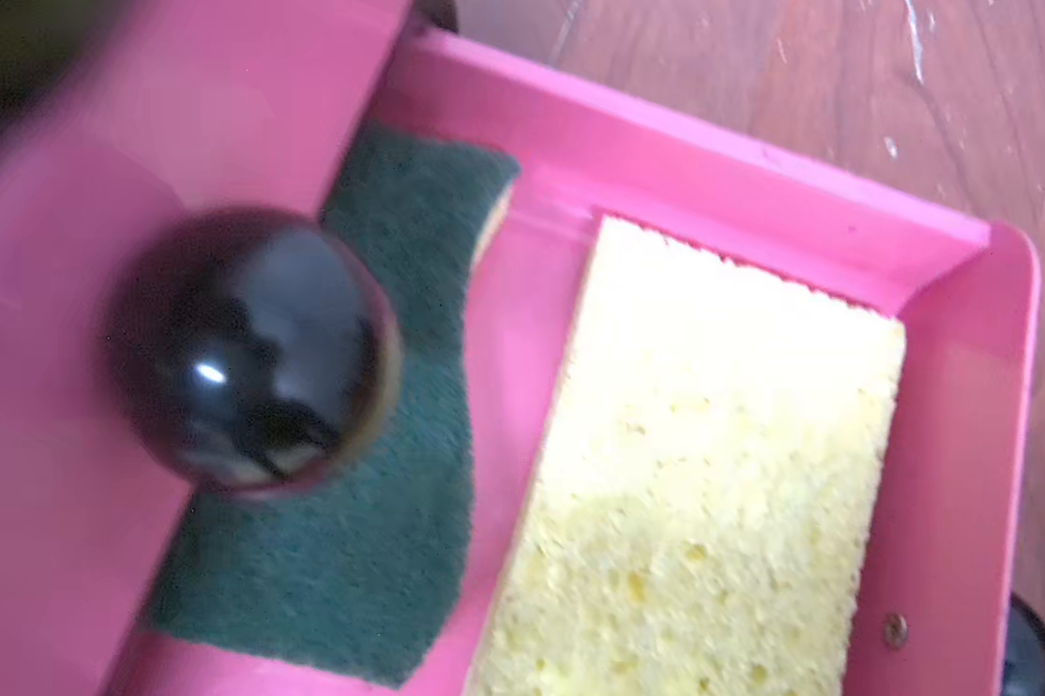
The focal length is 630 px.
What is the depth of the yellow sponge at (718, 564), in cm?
13.7
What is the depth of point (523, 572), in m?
0.133
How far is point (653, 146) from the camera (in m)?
0.145
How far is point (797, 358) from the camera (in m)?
0.146
